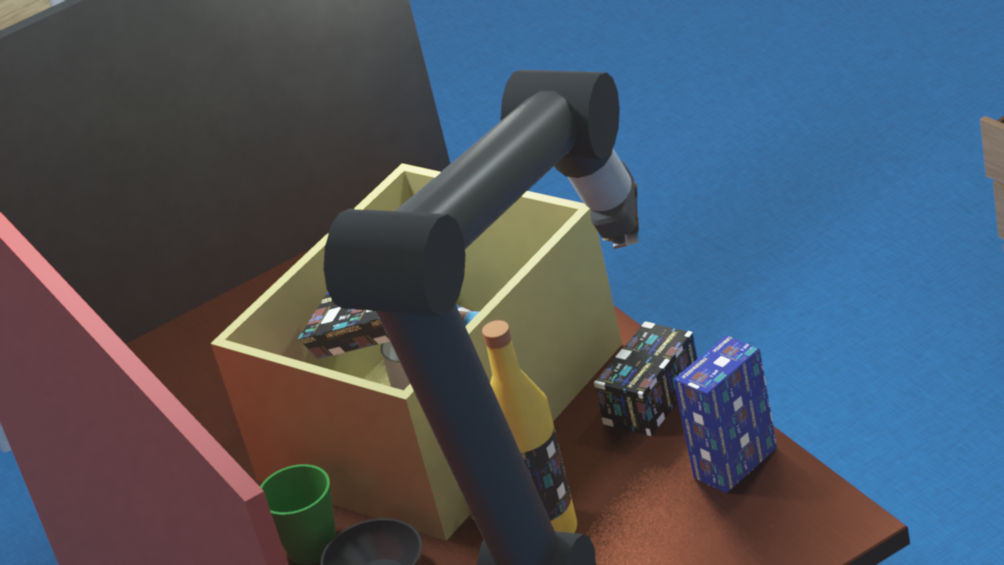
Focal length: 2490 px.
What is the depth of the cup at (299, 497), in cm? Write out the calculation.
True span ≈ 11.3 cm
Edges: (288, 467), (321, 554)
Span in pixels = sqrt((321 - 288)^2 + (554 - 467)^2) = 93 px
Distance = focal length * true span / span in pixels = 2490 * 11.3 / 93 = 302.5 cm
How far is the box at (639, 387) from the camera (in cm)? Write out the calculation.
True span ≈ 15.0 cm
Edges: (610, 424), (685, 331)
Span in pixels = sqrt((685 - 610)^2 + (424 - 331)^2) = 119 px
Distance = focal length * true span / span in pixels = 2490 * 15.0 / 119 = 313.9 cm
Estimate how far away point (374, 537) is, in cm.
296.7
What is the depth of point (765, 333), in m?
4.423
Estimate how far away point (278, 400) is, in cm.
300.3
